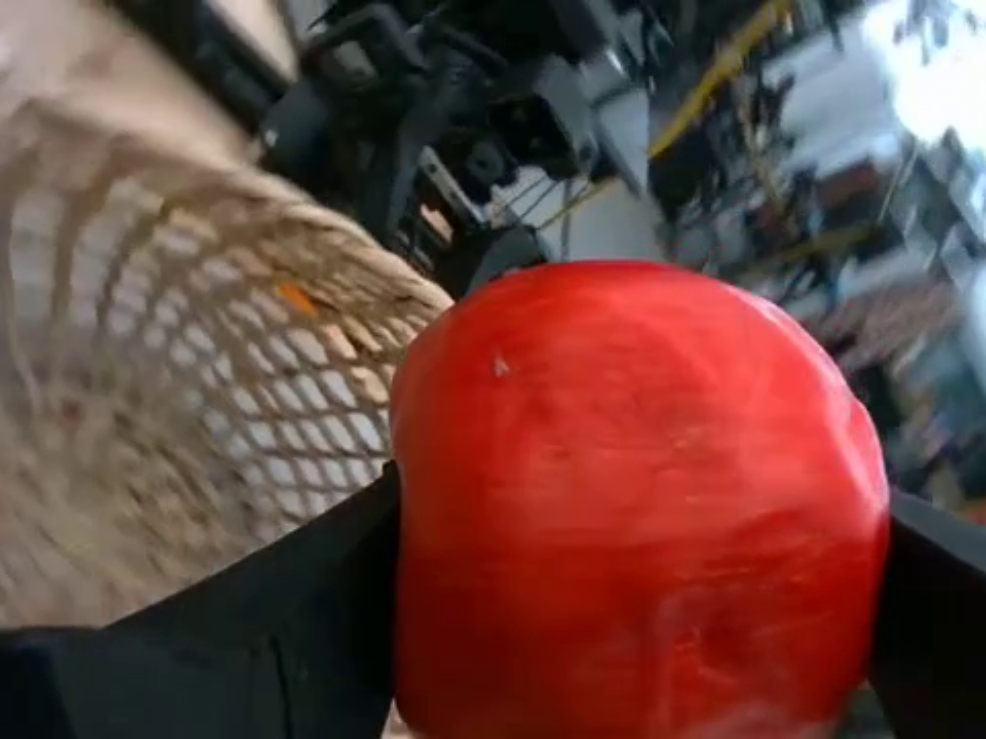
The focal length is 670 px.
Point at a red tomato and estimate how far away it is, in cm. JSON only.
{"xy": [637, 450], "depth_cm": 7.3}
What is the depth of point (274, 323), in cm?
33.1
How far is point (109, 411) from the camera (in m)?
0.336
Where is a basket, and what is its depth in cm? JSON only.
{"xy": [167, 321], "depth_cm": 35.1}
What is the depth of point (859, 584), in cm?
7.6
